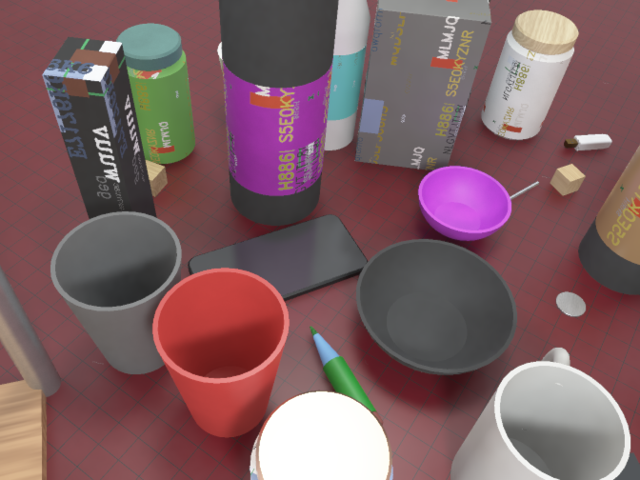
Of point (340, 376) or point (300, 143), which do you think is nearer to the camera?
point (340, 376)

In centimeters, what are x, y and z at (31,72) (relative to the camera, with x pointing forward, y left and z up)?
(70.1, 33.4, 19.4)

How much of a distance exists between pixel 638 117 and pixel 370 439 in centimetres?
57.2

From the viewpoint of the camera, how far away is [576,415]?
390 mm

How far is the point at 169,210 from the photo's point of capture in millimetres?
577

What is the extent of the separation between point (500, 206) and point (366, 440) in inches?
12.32

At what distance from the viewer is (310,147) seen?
20.32 inches

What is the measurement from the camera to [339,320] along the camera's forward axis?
0.510 m

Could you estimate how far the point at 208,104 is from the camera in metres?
0.685

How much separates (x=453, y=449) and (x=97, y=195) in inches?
12.79

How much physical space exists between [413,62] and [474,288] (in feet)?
0.674

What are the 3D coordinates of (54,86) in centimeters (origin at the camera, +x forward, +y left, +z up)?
(38.6, 16.9, 9.8)

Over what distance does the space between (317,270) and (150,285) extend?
0.142m

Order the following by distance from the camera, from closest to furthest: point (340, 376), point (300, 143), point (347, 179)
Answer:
point (340, 376) < point (300, 143) < point (347, 179)

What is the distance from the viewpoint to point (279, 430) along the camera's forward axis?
343 mm

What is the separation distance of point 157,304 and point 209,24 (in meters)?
0.513

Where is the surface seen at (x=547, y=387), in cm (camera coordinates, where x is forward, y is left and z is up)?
(39.0, -14.4, -9.3)

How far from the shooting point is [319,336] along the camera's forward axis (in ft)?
1.589

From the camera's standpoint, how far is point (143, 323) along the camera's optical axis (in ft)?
1.321

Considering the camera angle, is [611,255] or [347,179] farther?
[347,179]

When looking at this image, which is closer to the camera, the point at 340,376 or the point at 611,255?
the point at 340,376

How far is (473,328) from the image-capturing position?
505 millimetres

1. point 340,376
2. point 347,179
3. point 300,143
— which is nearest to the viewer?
point 340,376
